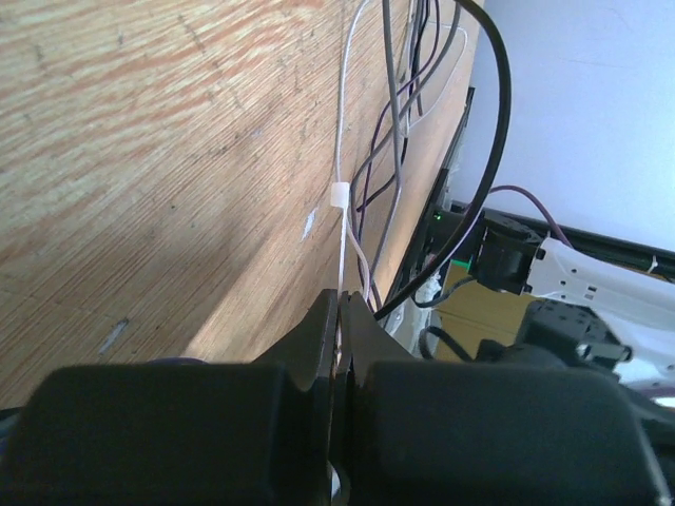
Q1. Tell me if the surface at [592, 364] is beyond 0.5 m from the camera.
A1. no

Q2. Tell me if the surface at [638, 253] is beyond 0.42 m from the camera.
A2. yes

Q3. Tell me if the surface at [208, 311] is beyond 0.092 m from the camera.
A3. yes

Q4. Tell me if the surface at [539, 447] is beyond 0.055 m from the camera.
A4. no

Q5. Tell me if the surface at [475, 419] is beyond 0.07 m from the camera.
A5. no

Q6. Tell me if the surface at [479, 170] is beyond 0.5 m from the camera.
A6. yes

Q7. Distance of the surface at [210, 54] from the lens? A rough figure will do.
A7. 0.10 m

